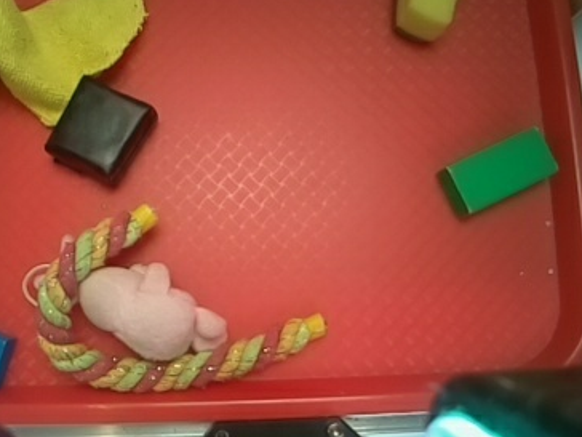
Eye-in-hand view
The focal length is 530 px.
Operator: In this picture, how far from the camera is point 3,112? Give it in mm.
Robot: 291 mm
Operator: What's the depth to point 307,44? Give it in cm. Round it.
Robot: 32 cm
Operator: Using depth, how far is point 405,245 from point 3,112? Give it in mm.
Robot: 242 mm
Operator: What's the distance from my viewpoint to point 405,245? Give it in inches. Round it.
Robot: 12 in
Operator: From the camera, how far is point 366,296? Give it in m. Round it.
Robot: 0.30 m
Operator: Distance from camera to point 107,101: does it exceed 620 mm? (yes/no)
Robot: No
